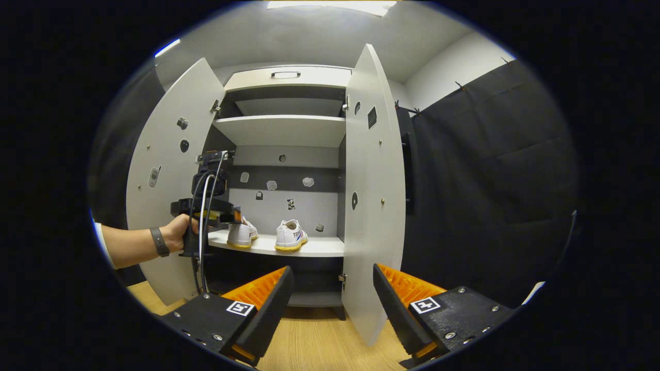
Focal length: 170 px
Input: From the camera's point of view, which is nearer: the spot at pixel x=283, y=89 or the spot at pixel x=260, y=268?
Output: It looks like the spot at pixel x=283, y=89 is nearer.
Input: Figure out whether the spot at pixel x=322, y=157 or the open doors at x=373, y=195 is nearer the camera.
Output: The open doors at x=373, y=195, it seems.
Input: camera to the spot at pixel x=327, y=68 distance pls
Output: Roughly 501 mm from the viewpoint.
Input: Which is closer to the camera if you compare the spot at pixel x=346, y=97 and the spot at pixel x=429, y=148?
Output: I'd say the spot at pixel x=346, y=97.
